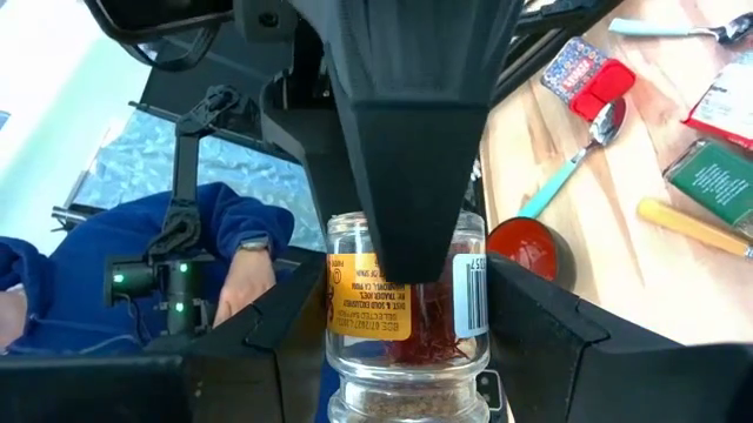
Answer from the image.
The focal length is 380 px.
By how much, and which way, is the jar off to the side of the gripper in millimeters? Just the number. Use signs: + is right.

-4

